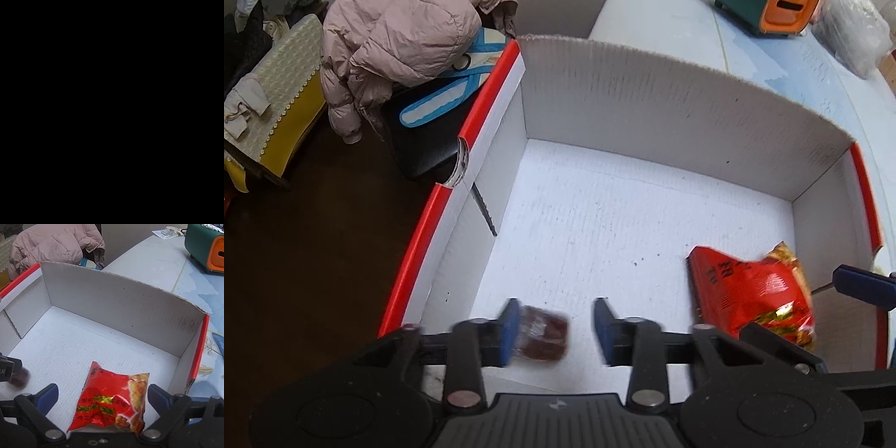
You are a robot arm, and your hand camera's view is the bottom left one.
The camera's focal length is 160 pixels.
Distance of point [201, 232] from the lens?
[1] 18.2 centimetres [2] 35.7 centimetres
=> 2
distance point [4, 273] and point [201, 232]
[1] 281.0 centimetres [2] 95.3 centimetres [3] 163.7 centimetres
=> 3
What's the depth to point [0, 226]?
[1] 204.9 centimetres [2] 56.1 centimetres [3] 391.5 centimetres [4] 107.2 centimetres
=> 4
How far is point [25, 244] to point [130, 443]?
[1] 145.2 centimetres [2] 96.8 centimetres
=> 2
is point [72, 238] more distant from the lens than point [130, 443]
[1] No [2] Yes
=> 2
